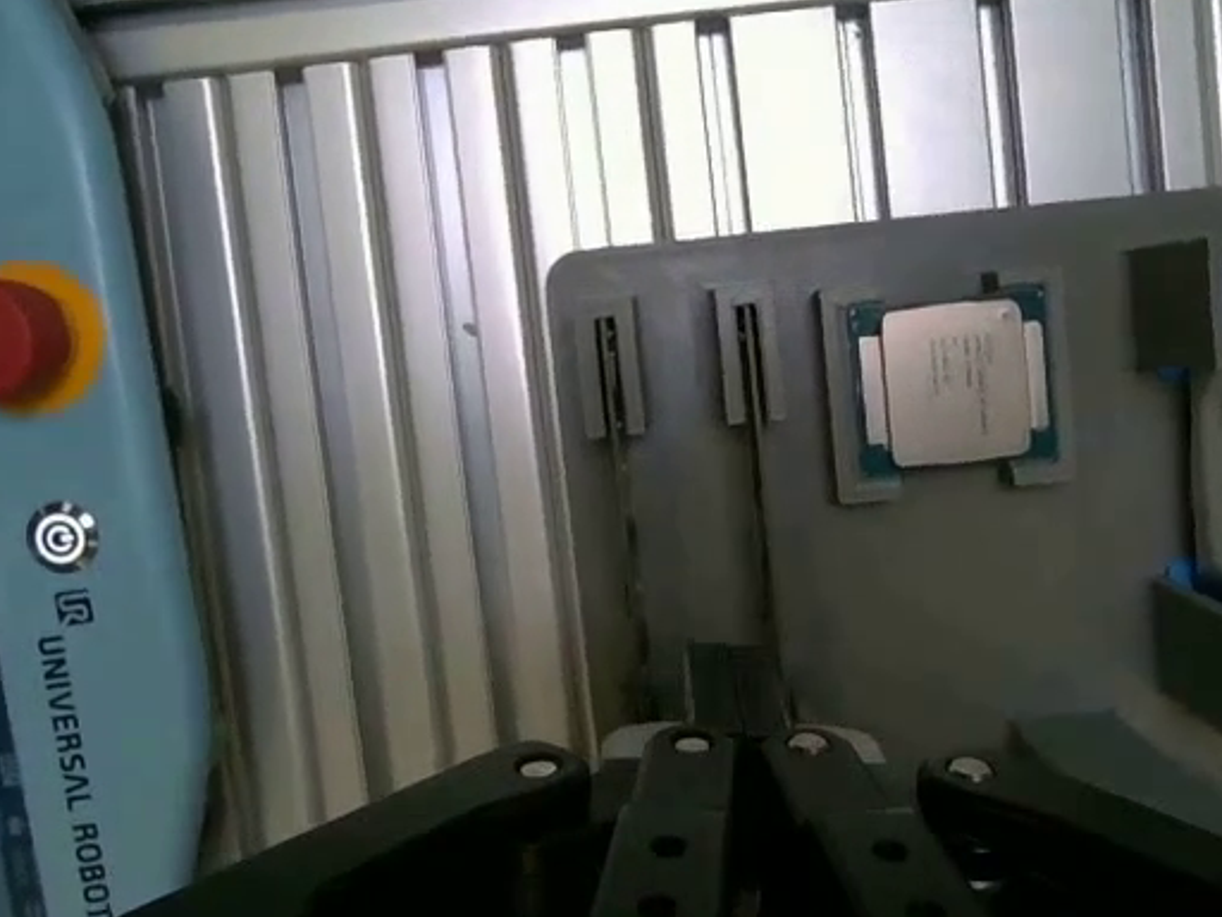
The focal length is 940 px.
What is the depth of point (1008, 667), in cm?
26.5
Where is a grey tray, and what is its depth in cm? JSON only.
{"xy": [967, 614], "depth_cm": 26.4}
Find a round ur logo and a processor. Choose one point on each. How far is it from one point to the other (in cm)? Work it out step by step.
Round ur logo: pixel (60, 536), depth: about 22.9 cm
Processor: pixel (951, 383), depth: about 24.7 cm
Offset in the image plane: about 22.7 cm
Depth offset = 24.7 - 22.9 = 1.8 cm
Distance = sqrt(offset in the image plane^2 + depth offset^2) = sqrt(22.7^2 + 1.8^2) = 22.8 cm
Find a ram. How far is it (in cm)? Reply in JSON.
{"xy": [757, 519], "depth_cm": 26.1}
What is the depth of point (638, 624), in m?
0.263
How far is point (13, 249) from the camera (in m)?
0.224
